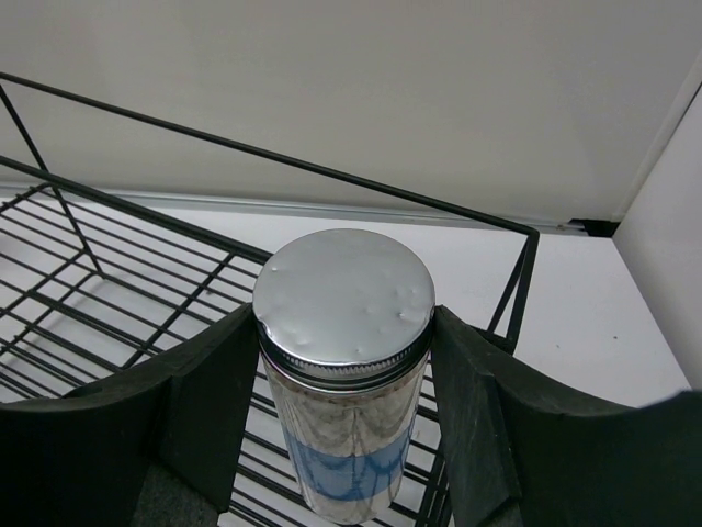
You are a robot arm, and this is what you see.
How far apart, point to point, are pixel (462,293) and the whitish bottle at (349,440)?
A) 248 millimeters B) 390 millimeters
B) 390 millimeters
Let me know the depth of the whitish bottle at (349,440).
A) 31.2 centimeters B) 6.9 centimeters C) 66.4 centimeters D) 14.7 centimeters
D) 14.7 centimeters
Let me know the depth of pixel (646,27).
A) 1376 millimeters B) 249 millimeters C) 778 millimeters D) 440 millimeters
D) 440 millimeters
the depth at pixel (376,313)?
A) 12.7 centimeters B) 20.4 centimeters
A) 12.7 centimeters
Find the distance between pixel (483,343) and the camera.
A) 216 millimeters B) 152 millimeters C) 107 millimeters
C) 107 millimeters
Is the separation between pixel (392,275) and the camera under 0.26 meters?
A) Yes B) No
A) Yes
